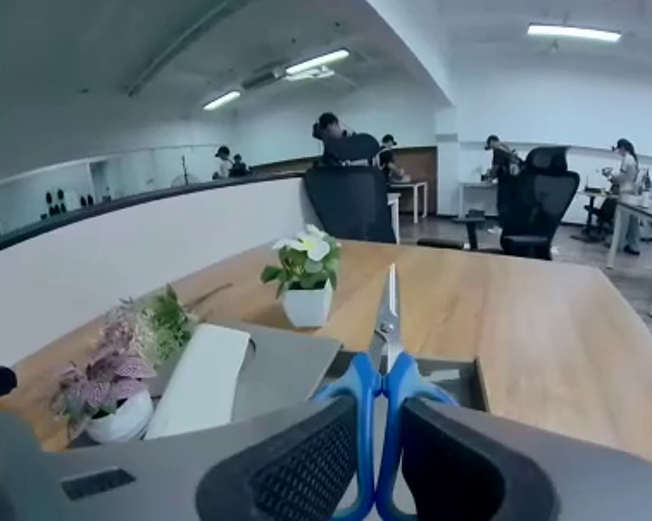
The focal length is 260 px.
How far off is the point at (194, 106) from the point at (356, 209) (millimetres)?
I'd say 6588 mm.
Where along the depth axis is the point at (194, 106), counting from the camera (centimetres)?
566.5 cm.
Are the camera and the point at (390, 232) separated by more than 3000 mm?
No.
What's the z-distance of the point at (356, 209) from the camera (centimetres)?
It's about 114.8 cm away.
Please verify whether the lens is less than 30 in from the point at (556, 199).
No.
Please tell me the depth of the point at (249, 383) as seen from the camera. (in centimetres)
The depth is 23.1 cm.
